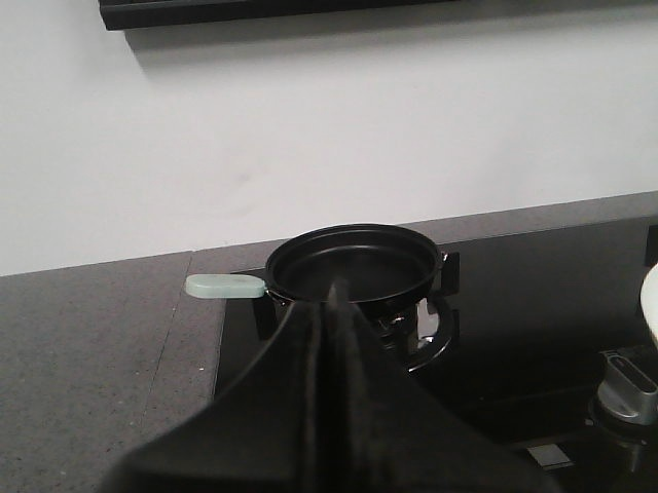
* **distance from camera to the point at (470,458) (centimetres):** 6
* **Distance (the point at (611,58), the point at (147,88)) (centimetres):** 65
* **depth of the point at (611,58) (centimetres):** 73
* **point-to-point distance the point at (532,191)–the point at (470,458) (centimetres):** 80
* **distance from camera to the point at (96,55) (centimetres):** 64
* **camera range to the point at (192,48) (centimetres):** 65
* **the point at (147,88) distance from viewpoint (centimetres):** 66
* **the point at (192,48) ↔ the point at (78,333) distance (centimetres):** 37
